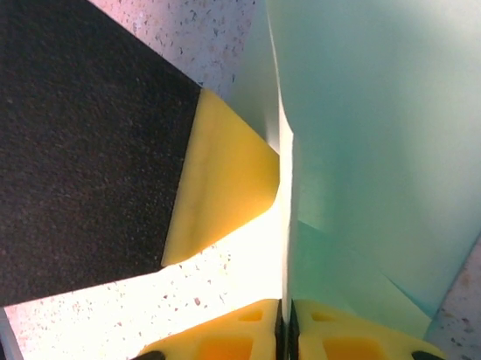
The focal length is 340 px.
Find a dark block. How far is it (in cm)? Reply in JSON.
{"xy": [98, 111], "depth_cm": 5.8}
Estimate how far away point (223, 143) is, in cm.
6.9
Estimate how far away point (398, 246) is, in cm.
9.0
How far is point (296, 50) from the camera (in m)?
0.11
